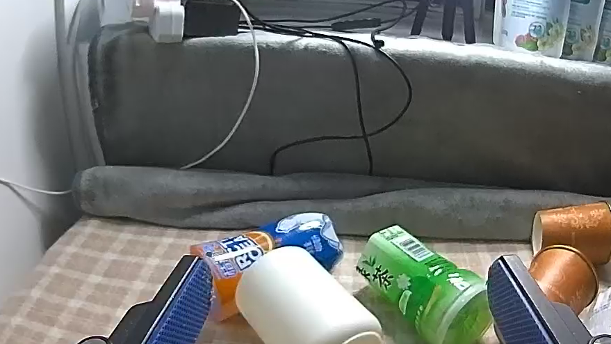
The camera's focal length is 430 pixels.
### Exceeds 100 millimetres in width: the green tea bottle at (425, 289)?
No

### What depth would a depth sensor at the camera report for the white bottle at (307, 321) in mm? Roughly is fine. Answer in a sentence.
The white bottle at (307, 321) sits 253 millimetres from the camera.

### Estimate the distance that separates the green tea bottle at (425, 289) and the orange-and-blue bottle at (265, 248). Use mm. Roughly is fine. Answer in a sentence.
The Euclidean distance from the green tea bottle at (425, 289) to the orange-and-blue bottle at (265, 248) measures 128 millimetres.

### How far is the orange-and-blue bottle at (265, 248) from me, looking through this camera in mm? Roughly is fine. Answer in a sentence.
The orange-and-blue bottle at (265, 248) appears at a camera distance of 328 millimetres.

